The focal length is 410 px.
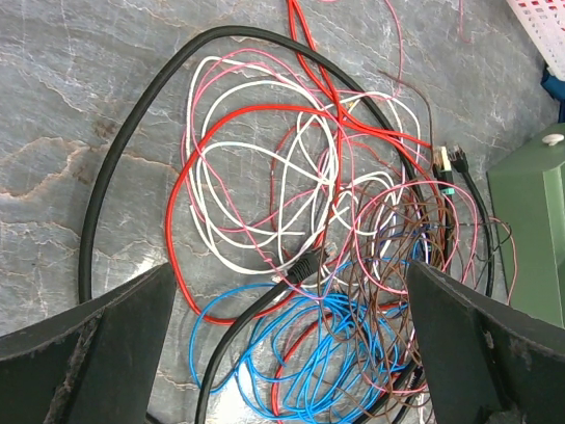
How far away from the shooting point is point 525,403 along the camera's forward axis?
7.2 cm

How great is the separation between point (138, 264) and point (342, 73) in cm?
19.6

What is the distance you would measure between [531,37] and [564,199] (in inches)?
9.08

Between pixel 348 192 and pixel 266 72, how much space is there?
106 mm

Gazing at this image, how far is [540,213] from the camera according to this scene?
404mm

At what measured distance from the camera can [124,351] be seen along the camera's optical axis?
10.6 cm

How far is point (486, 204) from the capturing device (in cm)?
44.1

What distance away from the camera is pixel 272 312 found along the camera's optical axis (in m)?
0.281

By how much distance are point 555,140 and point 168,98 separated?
42.4 centimetres

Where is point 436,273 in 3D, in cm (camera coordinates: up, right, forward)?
(-2.0, 4.9, 12.8)

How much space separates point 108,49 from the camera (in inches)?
8.57

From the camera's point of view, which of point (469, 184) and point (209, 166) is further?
point (469, 184)

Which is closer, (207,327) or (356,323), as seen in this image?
(207,327)

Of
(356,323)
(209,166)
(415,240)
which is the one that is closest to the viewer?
(209,166)

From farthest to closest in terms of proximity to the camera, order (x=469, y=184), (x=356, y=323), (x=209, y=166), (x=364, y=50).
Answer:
1. (x=469, y=184)
2. (x=364, y=50)
3. (x=356, y=323)
4. (x=209, y=166)

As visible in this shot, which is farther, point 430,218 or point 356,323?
point 430,218

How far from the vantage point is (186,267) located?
0.246 metres

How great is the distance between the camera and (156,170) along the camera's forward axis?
234 millimetres

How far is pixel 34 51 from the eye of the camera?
19.9 cm

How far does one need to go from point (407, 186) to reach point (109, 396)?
299 mm

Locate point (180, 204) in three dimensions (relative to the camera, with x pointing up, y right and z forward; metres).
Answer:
(0.004, -0.060, 0.242)

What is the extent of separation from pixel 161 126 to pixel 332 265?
0.156 meters

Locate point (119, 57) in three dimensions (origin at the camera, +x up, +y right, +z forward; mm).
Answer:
(82, -87, 221)
